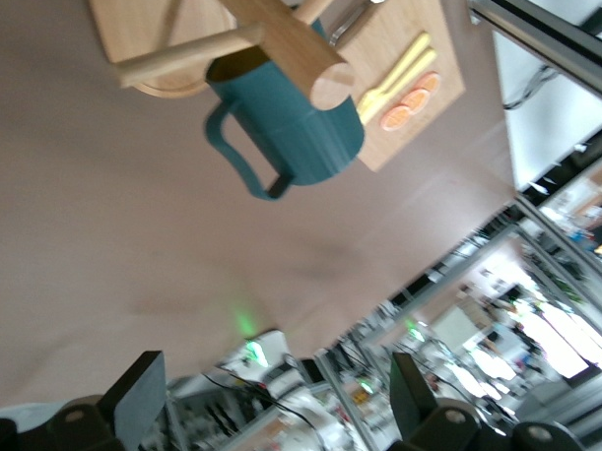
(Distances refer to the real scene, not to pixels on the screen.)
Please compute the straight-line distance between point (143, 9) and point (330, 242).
around 72.5 centimeters
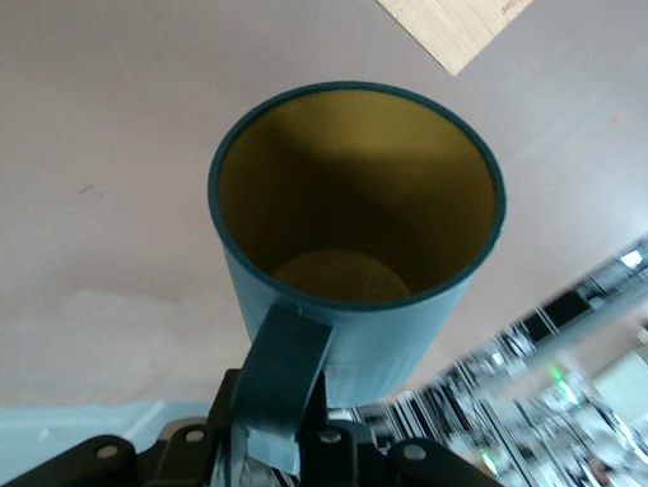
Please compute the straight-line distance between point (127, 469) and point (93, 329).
around 72.4 centimeters
